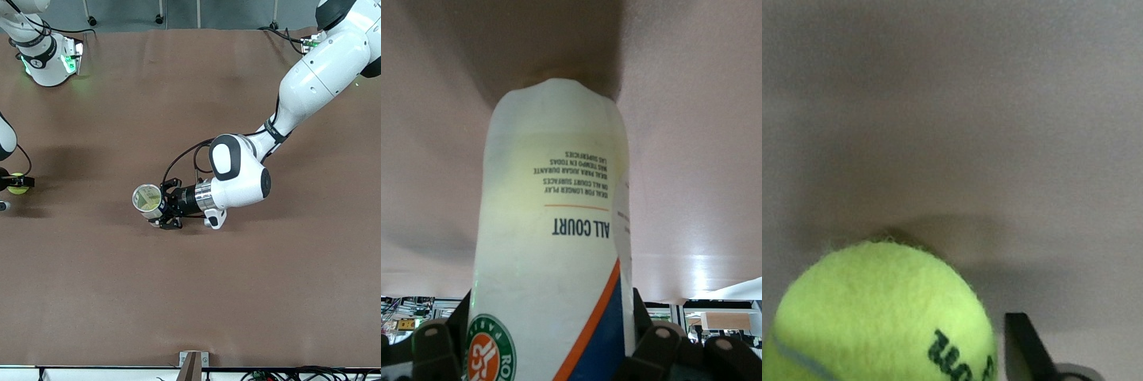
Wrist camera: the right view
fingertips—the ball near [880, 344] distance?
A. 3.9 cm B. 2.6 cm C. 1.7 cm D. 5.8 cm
D.

